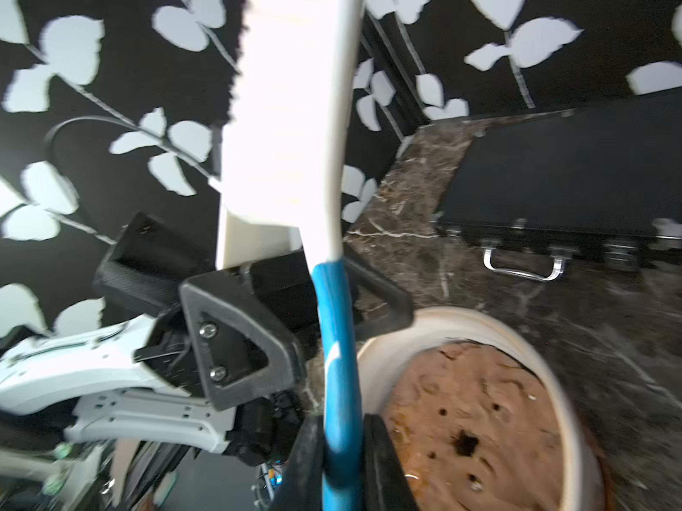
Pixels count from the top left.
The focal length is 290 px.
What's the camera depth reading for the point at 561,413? It's about 181 mm away.
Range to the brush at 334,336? I'd say 79 mm.
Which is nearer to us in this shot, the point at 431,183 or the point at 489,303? The point at 489,303, by the look of it.
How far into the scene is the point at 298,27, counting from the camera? Estimated at 80 mm.
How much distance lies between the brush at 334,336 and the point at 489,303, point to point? About 407 mm, straight-line.
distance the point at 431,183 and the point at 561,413 About 529 mm.
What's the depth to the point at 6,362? 274 mm.
